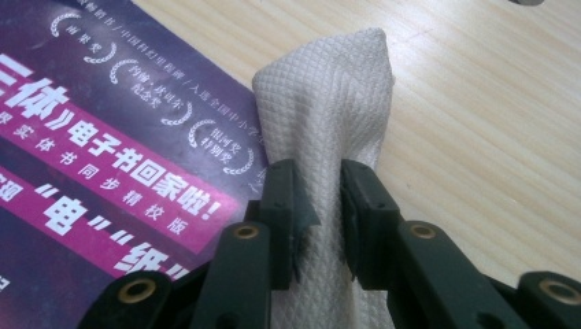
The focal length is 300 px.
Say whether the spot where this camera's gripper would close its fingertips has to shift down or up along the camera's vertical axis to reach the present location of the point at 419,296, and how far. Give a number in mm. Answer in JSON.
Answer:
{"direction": "down", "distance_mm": 18}

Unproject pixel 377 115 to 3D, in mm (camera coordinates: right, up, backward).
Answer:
(31, 17, -107)

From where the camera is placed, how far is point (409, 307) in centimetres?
6.2

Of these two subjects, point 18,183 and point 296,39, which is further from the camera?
point 296,39

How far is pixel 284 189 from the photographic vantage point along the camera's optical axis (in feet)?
0.25

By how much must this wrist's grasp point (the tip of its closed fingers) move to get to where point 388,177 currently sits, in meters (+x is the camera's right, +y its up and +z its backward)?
(0.035, 0.001, -0.020)

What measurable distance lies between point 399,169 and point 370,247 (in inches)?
2.82

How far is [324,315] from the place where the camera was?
0.08m

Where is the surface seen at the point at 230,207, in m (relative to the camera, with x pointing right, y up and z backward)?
(-0.022, -0.016, -0.110)

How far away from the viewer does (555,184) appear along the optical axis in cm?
14.4

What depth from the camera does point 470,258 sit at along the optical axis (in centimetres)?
12.3

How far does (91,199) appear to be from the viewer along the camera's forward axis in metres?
0.10

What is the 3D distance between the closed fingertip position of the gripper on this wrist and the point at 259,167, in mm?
22

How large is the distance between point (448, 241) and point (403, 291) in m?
0.01

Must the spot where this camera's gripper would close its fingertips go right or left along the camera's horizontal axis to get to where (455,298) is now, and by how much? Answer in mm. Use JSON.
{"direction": "right", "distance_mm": 18}

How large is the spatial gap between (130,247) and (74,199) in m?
0.03

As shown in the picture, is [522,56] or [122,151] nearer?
[122,151]

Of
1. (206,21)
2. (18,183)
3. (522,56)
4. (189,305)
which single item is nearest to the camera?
(189,305)

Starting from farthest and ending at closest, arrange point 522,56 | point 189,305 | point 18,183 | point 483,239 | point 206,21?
1. point 522,56
2. point 206,21
3. point 483,239
4. point 18,183
5. point 189,305

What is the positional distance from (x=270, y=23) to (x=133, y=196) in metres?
0.11

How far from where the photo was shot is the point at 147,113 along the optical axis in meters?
0.12

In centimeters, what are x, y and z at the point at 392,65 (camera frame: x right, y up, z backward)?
(5.6, 5.4, -16.3)

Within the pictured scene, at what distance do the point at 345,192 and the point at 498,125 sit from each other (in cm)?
12.1

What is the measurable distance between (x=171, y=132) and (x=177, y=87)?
2.2cm

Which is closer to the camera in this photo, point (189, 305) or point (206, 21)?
point (189, 305)

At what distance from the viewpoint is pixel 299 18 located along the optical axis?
168 millimetres

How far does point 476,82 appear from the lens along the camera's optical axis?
16.6cm
